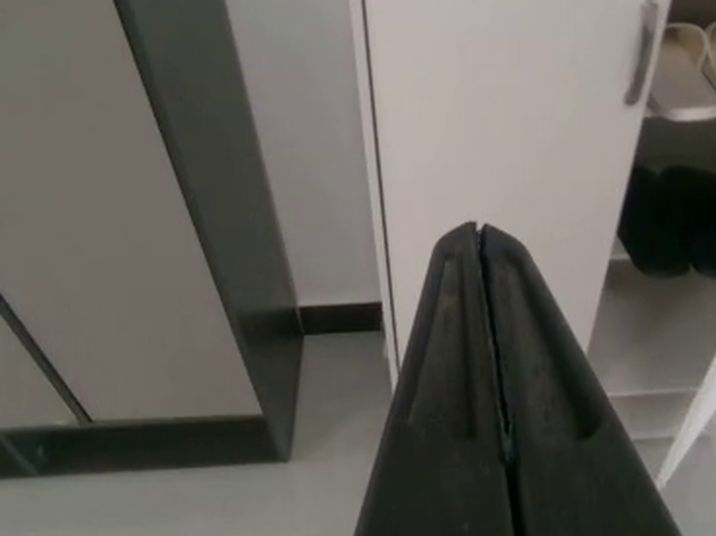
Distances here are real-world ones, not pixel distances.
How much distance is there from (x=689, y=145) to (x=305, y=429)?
30.85 inches

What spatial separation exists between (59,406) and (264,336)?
1.001 ft

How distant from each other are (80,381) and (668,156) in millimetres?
913

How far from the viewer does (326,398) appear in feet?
3.831

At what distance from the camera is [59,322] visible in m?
0.832

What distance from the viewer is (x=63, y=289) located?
790 millimetres

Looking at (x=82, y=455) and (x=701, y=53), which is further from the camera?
(x=82, y=455)

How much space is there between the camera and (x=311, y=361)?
122.4 cm

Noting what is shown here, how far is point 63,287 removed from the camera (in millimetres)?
787

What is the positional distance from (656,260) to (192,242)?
0.573m

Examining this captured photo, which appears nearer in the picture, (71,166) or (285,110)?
(71,166)

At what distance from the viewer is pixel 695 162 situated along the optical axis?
0.946 m

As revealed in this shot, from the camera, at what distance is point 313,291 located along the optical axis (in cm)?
121.9

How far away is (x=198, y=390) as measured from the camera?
933mm

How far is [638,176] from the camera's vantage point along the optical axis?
2.954 ft

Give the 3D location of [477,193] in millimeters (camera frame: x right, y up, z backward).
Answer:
(124, 77, -667)

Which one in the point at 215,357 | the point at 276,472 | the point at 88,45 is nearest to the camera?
the point at 88,45

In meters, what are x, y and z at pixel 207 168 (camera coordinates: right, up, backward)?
(-0.164, 0.109, -0.729)

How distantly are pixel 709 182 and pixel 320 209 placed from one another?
597 millimetres

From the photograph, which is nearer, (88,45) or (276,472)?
(88,45)

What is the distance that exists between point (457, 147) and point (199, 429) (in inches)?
26.04

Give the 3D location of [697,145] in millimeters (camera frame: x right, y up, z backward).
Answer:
(517, 188, -935)

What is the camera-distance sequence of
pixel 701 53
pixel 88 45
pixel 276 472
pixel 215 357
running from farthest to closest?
pixel 276 472, pixel 215 357, pixel 701 53, pixel 88 45
